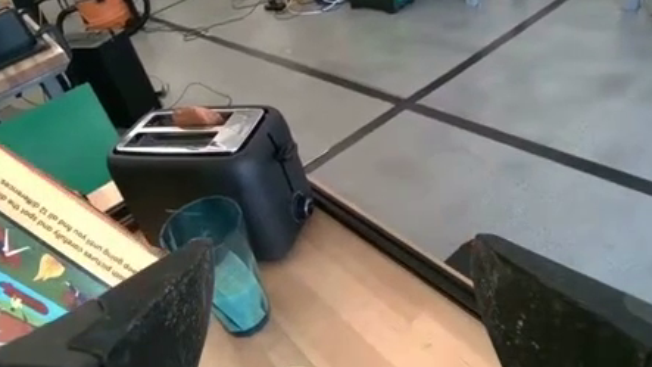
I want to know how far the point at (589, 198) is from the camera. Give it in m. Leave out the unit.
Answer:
1.78
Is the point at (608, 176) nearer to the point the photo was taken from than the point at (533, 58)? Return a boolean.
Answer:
True
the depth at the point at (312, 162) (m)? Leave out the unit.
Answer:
2.34
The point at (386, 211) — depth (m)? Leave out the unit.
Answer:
1.94
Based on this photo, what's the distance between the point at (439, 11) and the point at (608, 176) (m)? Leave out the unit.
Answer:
2.03
